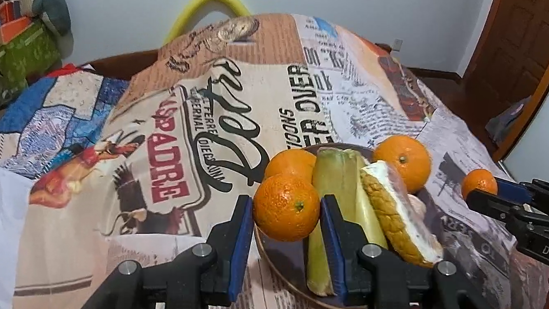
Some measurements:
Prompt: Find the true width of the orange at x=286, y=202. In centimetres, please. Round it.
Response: 3 cm.

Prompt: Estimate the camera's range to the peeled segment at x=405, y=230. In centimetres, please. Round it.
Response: 18 cm.

